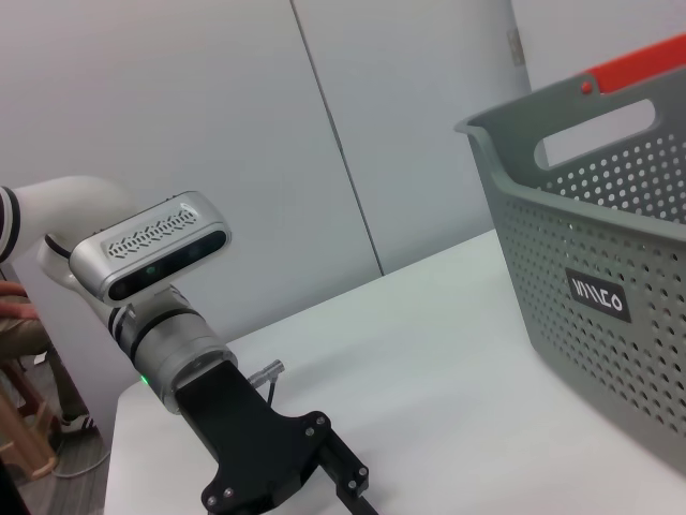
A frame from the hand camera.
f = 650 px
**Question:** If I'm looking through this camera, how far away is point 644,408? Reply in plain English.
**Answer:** About 36.6cm from the camera.

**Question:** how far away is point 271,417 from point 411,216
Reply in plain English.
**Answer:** Somewhere around 49.9cm.

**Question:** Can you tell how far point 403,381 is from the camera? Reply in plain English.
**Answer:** About 56.9cm.

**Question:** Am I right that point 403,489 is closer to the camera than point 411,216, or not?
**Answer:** yes

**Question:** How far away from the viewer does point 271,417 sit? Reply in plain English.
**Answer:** Approximately 41.6cm.

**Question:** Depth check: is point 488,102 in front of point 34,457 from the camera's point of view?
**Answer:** yes

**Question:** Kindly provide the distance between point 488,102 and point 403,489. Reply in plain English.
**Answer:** Roughly 56.9cm in a straight line.

